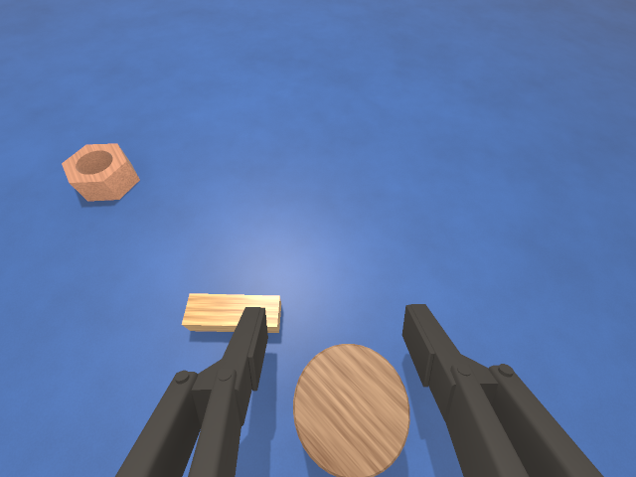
Input: How far from the camera would you say the cylinder seen at x=351, y=411 is (m)?
Output: 0.109 m
Input: does the spot at x=184, y=109 exceed 0.66 m in distance from the camera
Write 1 for yes and 0 for no.
Output: 0
Input: The nut seen at x=104, y=181 is how far from the camera (m)?
Output: 0.199 m
Input: What's the depth of the block seen at x=228, y=311 in this frame (m)?
Output: 0.161 m
Input: Which of the spot at x=128, y=198 and the spot at x=498, y=153 is the camera farther from?
Output: The spot at x=498, y=153
Input: Can you see whether the spot at x=178, y=36 or the spot at x=72, y=163 is farther from the camera?
Output: The spot at x=178, y=36
Input: What is the distance between the camera and the spot at x=237, y=207 (m)?
Output: 0.217 m
